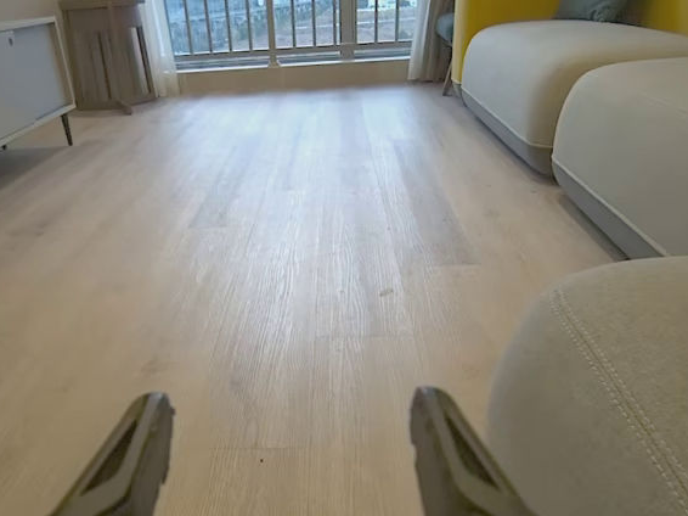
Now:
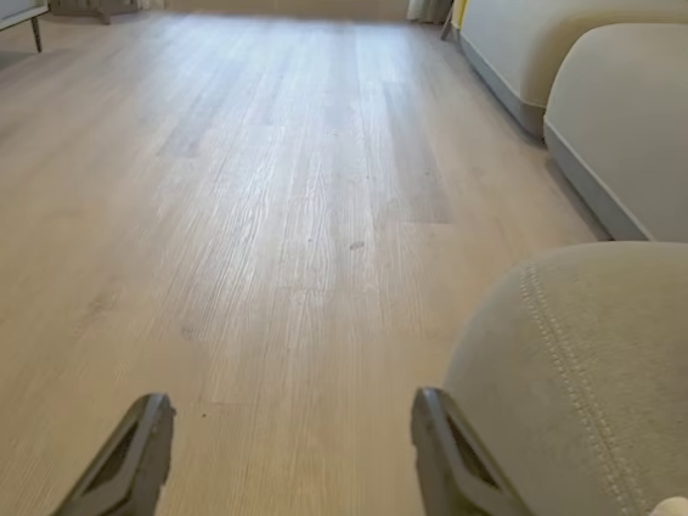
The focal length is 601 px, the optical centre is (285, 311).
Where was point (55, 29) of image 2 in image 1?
[82, 123]
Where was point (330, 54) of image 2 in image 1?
[339, 120]
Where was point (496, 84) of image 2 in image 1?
[501, 131]
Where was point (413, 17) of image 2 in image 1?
[414, 78]
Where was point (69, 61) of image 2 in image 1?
[99, 151]
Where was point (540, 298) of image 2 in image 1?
[567, 313]
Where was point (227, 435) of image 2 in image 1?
[286, 477]
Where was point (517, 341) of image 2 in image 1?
[551, 352]
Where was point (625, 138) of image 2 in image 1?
[633, 168]
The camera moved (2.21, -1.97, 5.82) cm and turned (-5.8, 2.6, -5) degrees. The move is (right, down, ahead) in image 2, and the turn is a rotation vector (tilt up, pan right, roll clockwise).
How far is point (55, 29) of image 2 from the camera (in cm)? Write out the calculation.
In image 1: (82, 123)
Lens distortion: small
With the camera's turn undone = (82, 123) rotated by (5.8, -2.6, 5) degrees = (63, 31)
Disparity in x = 63 − 55 = 8 px, too small to triangulate
Depth by eye ≈ 297.7 cm
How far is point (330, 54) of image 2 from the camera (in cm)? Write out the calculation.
In image 1: (339, 120)
Lens distortion: small
With the camera's turn undone = (339, 120) rotated by (5.8, -2.6, 5) degrees = (333, 56)
Disparity in x = 333 − 330 = 3 px, too small to triangulate
Depth by eye ≈ 260.4 cm
